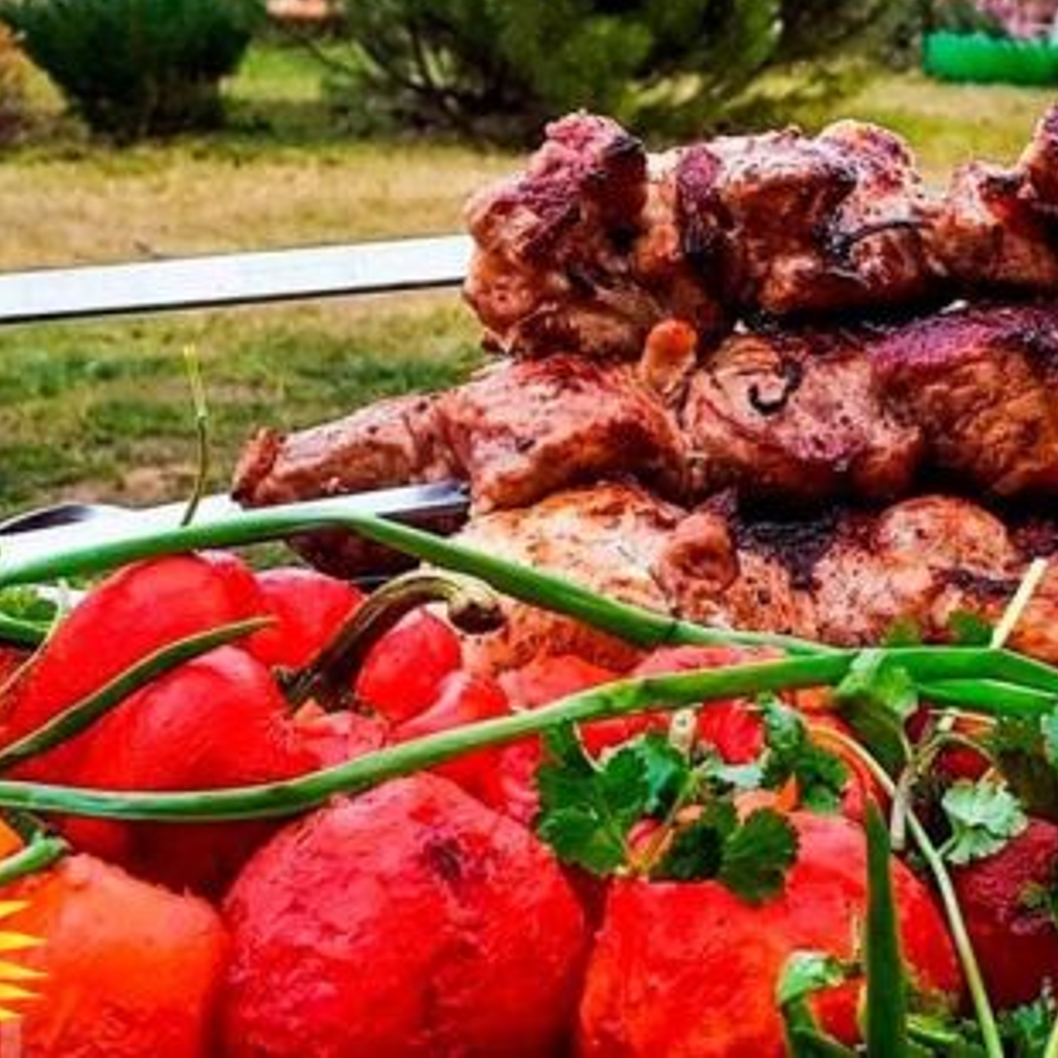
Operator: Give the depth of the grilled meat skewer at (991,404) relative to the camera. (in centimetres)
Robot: ~94.8 centimetres
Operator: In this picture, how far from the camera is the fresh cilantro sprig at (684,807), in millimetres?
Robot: ~662 millimetres
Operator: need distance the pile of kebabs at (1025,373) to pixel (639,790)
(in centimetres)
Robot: ~31.1 centimetres
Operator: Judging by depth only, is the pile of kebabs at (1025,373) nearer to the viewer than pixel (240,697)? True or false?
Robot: False
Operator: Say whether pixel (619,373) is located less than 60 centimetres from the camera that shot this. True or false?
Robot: False
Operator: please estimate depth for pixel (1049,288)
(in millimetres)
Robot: ~981 millimetres
